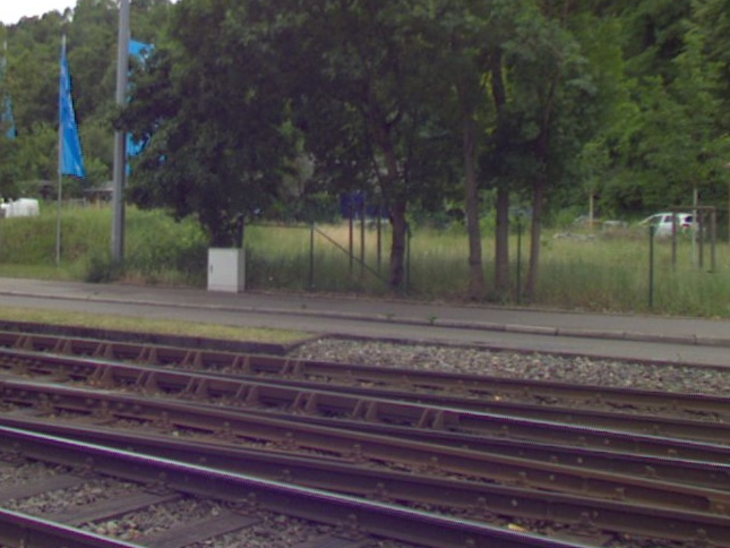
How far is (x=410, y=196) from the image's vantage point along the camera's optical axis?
24.1 m

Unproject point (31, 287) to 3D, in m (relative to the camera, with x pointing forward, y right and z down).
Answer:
(27.82, -8.45, 0.37)

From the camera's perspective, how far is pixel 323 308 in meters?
23.1

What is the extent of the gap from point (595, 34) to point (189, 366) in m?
13.1

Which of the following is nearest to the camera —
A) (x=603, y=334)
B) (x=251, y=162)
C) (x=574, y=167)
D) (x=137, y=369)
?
(x=137, y=369)

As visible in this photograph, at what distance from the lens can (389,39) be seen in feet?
71.3

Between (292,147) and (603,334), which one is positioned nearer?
(603,334)

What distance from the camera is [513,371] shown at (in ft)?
41.7

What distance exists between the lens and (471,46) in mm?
22649

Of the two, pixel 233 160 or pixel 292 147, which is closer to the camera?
pixel 292 147

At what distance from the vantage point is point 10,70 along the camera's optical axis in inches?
1197

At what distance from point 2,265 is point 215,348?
75.1 feet

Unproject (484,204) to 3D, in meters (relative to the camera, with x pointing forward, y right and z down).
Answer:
(24.72, 2.44, -1.45)

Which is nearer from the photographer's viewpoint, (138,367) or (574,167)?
(138,367)

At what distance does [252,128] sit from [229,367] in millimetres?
15509

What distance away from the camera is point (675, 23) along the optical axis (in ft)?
232

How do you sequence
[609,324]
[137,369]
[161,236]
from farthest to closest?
[161,236], [609,324], [137,369]

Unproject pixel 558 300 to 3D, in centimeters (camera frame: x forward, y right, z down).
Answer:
(2345, 368, 47)

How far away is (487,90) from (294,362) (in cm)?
1130

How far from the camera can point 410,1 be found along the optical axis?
21.1 metres

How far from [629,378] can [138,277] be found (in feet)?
57.0

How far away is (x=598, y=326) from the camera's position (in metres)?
20.6

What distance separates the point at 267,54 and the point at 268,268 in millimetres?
8786
